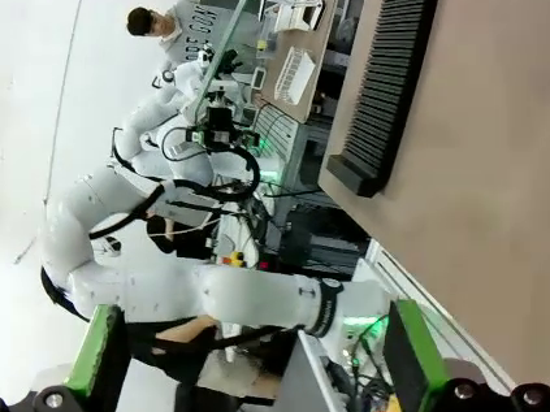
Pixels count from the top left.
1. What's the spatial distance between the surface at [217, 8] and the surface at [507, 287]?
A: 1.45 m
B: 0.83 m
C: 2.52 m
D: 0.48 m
C: 2.52 m
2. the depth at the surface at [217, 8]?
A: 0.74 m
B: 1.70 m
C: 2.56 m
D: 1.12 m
C: 2.56 m
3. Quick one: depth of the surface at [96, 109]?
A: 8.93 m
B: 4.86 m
B: 4.86 m
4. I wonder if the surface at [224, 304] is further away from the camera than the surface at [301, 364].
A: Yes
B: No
B: No
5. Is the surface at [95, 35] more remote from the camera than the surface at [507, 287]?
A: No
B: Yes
B: Yes
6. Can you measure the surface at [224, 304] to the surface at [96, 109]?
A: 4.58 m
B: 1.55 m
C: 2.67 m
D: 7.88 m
A: 4.58 m
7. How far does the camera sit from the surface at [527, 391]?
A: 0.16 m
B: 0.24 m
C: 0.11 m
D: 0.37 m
C: 0.11 m
